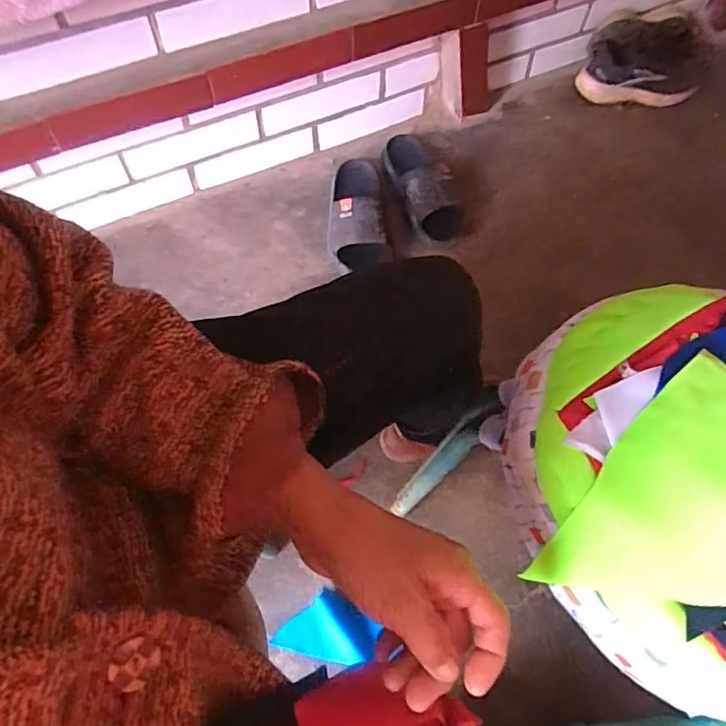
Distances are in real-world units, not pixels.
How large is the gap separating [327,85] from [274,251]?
0.30m

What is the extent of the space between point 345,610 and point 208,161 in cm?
77.2

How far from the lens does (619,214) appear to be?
1100mm

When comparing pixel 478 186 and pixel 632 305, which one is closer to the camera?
pixel 632 305

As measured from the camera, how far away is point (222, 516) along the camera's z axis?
0.30 meters

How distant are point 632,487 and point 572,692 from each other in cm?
40.7

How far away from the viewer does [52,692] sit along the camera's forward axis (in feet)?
0.61

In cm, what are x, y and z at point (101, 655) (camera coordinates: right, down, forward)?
(-12.2, 13.6, 25.6)

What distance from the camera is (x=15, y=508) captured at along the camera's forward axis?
0.19m

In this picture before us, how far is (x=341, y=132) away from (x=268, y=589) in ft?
2.77

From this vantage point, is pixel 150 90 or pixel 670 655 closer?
pixel 670 655

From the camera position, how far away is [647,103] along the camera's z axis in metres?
1.16

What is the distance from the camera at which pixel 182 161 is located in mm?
963

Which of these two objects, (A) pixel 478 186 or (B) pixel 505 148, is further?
(B) pixel 505 148

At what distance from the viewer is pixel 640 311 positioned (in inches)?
17.05

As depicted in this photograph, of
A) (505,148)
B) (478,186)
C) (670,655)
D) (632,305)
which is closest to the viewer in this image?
(670,655)

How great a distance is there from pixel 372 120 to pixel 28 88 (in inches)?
23.53

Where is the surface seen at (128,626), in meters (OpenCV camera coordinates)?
(-0.113, 0.127, 0.265)

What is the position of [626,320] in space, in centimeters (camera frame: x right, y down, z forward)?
(19.6, -3.2, 42.9)

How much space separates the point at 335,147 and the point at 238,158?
0.20 metres

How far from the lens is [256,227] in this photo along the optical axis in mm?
1001

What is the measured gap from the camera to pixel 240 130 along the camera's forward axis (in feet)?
3.19

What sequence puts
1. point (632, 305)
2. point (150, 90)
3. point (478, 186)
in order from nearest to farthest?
point (632, 305) < point (150, 90) < point (478, 186)
